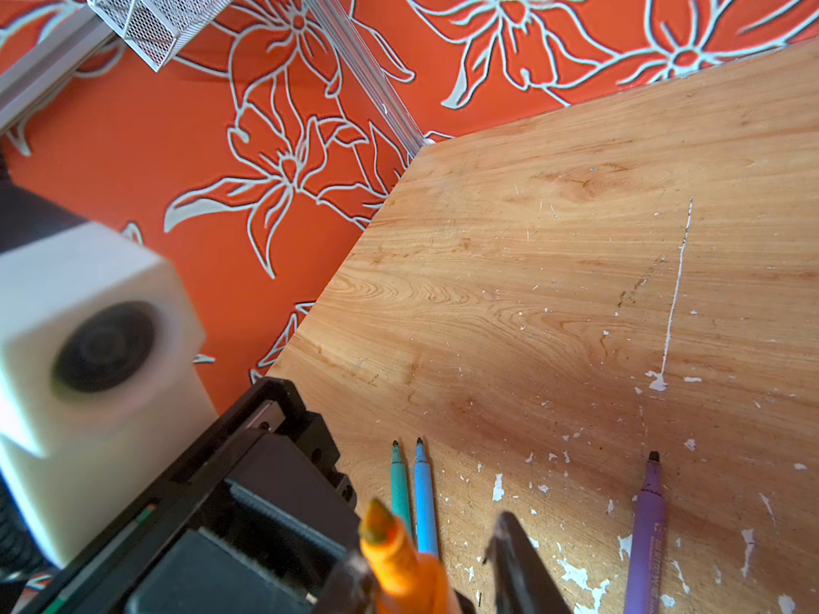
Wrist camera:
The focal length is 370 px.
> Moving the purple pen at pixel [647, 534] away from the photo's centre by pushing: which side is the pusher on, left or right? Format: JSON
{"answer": "left"}
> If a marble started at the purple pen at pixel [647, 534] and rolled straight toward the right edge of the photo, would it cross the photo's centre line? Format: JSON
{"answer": "no"}
